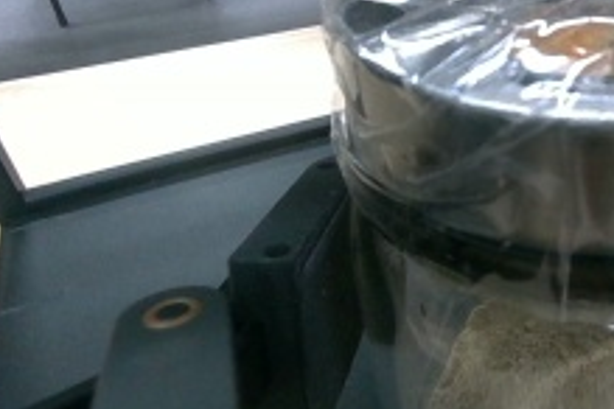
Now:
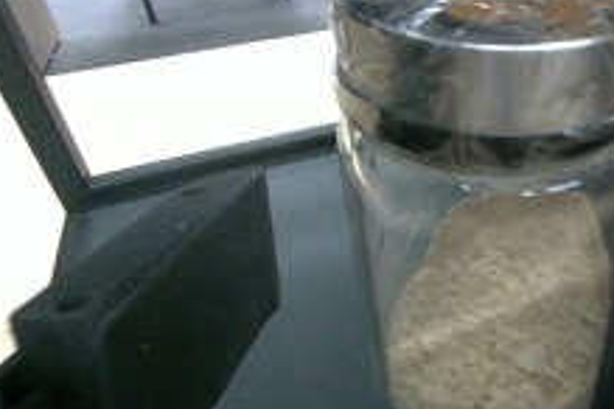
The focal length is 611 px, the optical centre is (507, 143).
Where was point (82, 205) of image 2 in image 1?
[18, 218]
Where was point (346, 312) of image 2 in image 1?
hidden
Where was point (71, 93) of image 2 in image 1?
out of view
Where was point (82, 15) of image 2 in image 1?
out of view
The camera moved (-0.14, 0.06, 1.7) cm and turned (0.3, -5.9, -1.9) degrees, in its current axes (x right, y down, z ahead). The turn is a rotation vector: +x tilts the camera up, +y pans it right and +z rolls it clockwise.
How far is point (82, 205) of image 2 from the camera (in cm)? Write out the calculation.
In image 1: (18, 218)
Lens distortion: small
Without the rotation = (18, 218) rotated by (-0.3, 5.9, 1.9) degrees = (111, 202)
Shift in x = 111 − 82 = 29 px
Pixels from centre = 111 − 507 = -396 px
Depth = (focal length × move right − pixels from centre × move ahead) ÷ shift = (611 × (-0.14) − (-396) × 1.7) ÷ 29 = (-85.54 − (-673.2)) ÷ 29 = 587.66 ÷ 29 = 20.3 cm
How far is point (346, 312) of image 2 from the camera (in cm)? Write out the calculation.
In image 1: hidden, so can't triangulate
Depth ≈ 17.3 cm
